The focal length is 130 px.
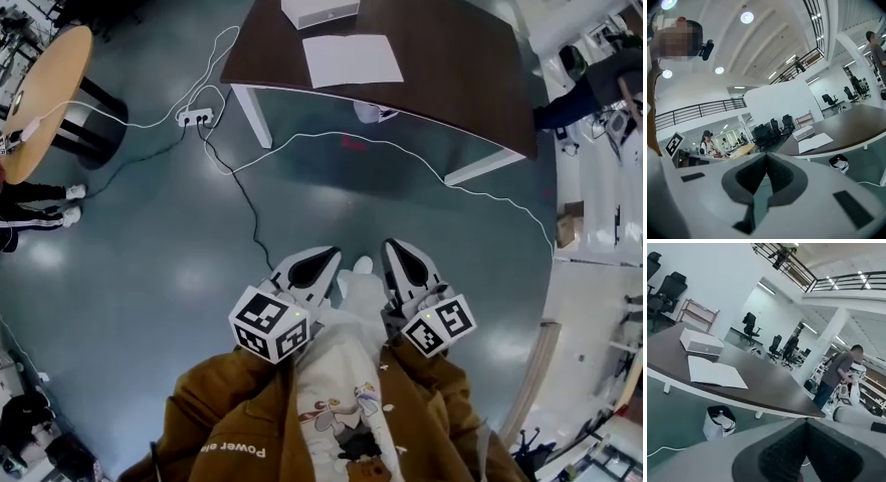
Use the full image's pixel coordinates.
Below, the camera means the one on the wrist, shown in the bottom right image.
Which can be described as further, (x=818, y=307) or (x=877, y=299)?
(x=818, y=307)

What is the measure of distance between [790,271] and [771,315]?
1.971 metres

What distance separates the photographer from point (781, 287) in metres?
4.234

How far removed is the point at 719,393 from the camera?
1.983 ft

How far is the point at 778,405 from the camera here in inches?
29.56

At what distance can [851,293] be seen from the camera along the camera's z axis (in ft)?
7.532

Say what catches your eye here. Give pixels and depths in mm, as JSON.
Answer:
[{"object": "open book", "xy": [715, 372], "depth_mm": 717}]

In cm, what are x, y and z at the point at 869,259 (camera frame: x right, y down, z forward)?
(269.4, -297.3, 226.9)

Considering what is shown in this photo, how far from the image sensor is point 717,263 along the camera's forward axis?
242.6cm

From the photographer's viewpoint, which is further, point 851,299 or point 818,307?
point 818,307

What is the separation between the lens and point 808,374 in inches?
115.34

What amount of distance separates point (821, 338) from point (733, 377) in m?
2.701

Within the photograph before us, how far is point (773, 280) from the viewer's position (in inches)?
160.56

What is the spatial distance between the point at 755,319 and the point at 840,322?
354.8 centimetres

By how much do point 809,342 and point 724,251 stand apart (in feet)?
16.265

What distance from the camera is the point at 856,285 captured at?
264.5 cm

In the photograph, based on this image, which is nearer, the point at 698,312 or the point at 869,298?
the point at 869,298

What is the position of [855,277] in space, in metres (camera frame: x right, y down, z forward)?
(2.386, -2.459, 2.671)
